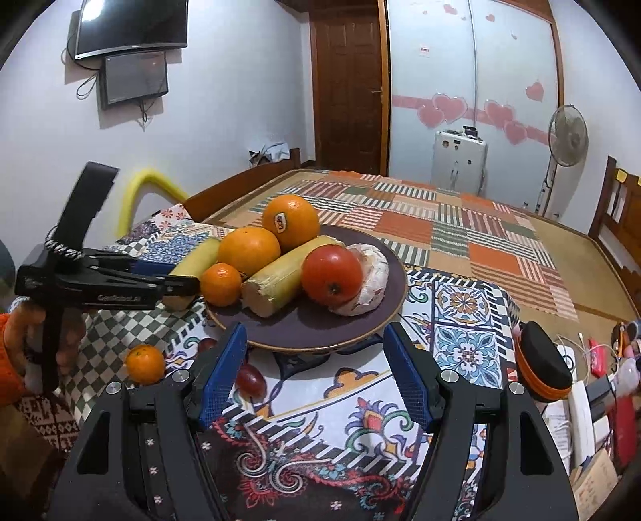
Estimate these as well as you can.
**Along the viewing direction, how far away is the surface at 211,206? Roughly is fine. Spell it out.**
eight hundred eighty millimetres

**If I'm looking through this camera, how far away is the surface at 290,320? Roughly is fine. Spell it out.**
two hundred six millimetres

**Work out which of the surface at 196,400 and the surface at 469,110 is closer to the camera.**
the surface at 196,400

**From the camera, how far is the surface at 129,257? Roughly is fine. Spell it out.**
two hundred nine millimetres

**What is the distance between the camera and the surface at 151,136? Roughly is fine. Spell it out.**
one thousand thirty-three millimetres

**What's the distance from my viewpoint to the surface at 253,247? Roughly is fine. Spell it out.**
two hundred twenty-three millimetres

